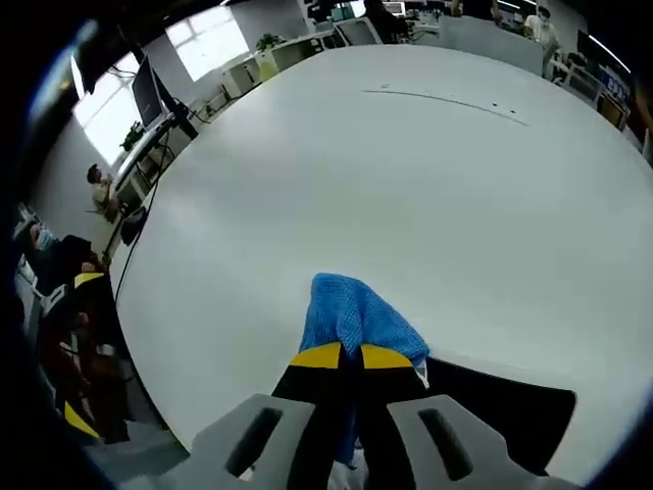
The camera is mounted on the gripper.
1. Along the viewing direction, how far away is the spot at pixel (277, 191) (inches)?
8.9 in
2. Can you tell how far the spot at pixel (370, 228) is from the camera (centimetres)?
17.5 cm
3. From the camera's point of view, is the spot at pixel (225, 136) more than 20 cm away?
yes
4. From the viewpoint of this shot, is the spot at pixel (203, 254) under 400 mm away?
yes
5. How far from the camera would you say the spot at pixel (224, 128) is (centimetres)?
41.1 cm
